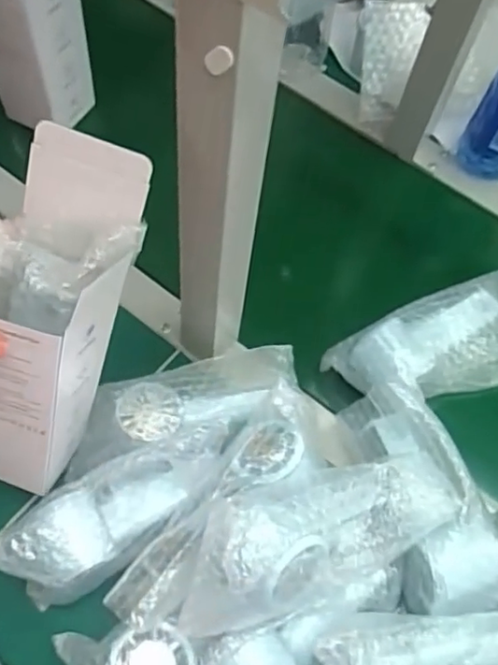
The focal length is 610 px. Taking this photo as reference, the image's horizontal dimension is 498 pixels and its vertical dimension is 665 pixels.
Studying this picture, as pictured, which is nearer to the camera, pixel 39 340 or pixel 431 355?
pixel 39 340

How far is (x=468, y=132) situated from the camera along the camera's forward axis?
72.0 centimetres

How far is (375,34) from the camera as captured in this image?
2.339ft

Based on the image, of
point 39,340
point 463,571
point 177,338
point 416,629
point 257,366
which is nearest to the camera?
point 39,340

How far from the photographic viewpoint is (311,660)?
414 millimetres

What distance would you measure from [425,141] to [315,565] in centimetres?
51.5

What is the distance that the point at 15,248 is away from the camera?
369 mm

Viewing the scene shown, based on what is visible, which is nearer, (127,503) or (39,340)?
(39,340)

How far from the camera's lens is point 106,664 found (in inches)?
15.18

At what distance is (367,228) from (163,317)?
33.2 centimetres

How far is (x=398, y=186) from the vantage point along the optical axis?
74.3cm

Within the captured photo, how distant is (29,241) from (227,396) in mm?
196

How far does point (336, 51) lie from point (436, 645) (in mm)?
668

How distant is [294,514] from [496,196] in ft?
1.59

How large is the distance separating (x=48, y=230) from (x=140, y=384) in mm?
156

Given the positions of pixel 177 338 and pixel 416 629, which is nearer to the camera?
pixel 416 629

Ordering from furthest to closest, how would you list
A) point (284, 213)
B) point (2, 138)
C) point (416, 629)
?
1. point (284, 213)
2. point (2, 138)
3. point (416, 629)

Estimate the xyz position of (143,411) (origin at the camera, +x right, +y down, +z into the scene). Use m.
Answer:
(-0.083, 0.062, 0.476)

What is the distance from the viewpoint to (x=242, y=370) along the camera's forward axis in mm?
516

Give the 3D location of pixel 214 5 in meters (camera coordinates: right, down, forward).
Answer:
(-0.015, -0.137, 0.272)

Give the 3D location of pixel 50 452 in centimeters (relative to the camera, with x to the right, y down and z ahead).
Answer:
(-14.0, 8.5, 42.4)

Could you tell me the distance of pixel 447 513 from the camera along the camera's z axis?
1.459 ft

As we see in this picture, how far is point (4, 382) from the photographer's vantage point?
0.38 metres
